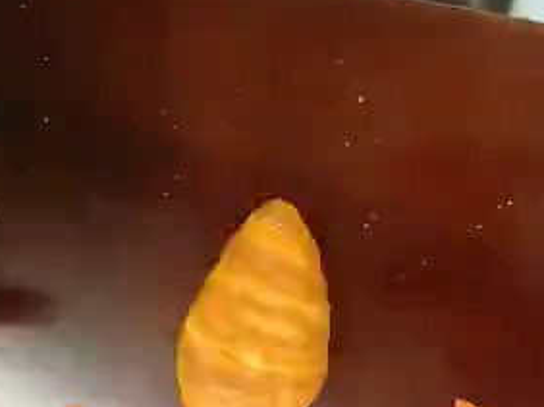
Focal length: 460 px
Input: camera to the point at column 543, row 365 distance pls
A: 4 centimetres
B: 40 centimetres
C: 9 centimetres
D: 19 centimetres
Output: D
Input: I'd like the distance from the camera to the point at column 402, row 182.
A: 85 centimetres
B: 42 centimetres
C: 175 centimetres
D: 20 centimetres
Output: D
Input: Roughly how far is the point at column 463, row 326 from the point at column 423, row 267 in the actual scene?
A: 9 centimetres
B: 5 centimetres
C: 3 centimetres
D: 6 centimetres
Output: C
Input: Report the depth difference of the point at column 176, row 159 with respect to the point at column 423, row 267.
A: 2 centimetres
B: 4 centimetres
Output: B
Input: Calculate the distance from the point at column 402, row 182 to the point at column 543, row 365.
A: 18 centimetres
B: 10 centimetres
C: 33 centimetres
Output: B
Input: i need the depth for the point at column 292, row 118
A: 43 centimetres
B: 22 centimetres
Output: B
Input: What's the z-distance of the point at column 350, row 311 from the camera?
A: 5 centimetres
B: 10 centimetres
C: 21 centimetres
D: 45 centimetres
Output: C
